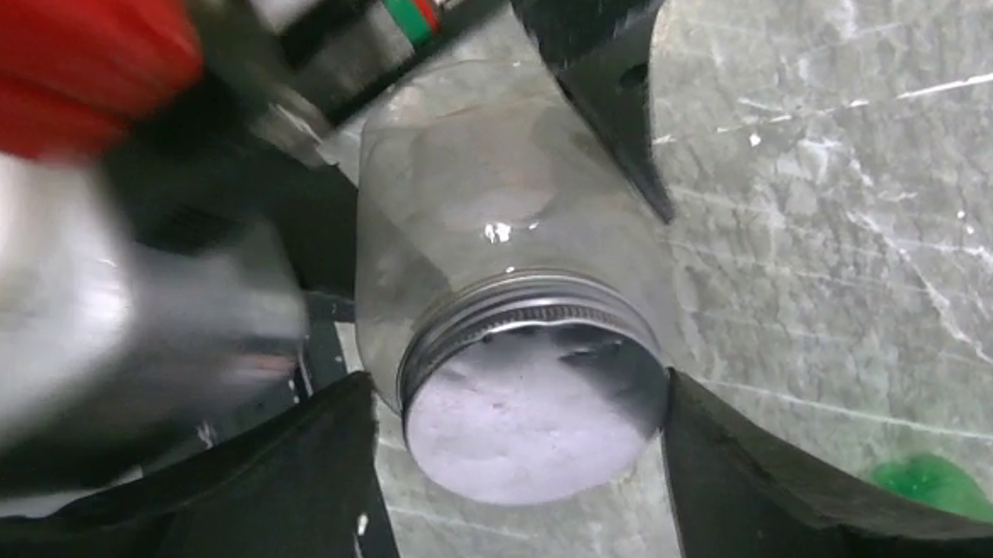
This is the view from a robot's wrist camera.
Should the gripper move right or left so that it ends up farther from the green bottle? left
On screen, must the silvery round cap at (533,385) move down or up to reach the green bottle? down
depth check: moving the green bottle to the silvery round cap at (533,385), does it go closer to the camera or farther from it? closer
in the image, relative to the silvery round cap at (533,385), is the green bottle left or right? right
